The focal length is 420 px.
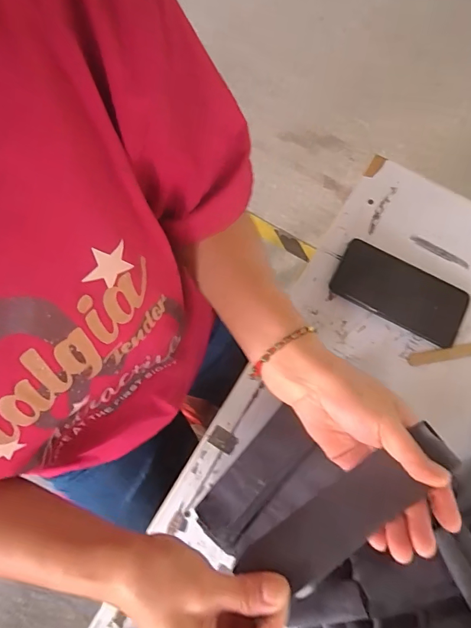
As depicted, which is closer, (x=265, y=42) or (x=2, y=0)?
(x=2, y=0)

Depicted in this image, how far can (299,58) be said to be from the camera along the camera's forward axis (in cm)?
159.8

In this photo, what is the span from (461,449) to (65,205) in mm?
480

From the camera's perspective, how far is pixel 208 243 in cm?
38.1

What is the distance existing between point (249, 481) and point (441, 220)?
1.340 feet

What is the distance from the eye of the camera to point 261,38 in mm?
1634

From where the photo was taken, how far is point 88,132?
226mm

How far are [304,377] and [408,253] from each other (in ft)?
0.946

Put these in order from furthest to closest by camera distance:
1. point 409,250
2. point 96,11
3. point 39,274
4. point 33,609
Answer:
1. point 33,609
2. point 409,250
3. point 39,274
4. point 96,11

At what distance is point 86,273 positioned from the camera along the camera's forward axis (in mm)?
261

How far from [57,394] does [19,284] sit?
0.088m

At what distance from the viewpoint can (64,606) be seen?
1193 millimetres

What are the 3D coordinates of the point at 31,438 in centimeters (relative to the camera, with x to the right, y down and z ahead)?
(-14.5, 8.8, 30.7)

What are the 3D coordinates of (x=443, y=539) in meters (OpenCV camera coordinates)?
(0.186, 0.200, 0.385)

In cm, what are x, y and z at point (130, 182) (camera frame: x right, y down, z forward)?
(-6.6, -8.4, 26.1)

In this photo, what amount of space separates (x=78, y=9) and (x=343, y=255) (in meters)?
0.418

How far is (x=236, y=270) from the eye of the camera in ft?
1.208

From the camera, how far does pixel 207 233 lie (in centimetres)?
37.9

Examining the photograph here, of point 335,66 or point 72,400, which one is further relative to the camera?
point 335,66

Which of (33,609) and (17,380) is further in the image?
(33,609)

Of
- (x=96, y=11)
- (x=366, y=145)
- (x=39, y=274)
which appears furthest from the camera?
(x=366, y=145)

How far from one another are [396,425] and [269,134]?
1.384 m

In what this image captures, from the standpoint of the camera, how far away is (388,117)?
1526mm
